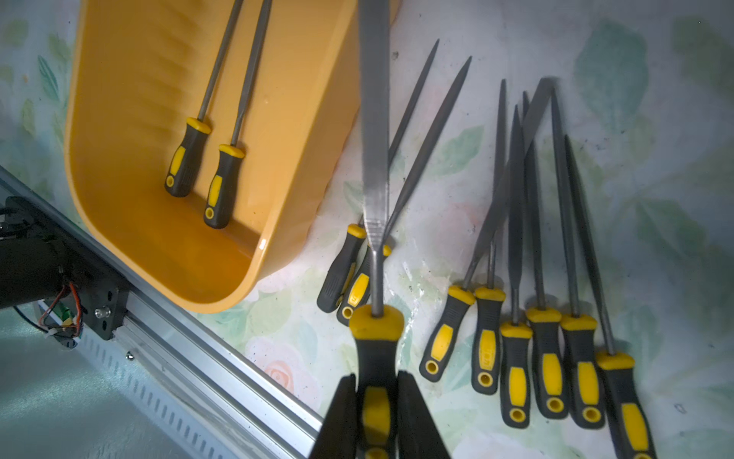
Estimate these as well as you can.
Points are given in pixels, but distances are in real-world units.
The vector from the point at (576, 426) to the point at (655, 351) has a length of 60 millimeters.
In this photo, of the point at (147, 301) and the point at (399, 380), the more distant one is the point at (147, 301).
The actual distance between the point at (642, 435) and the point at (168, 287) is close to 275 millimeters.
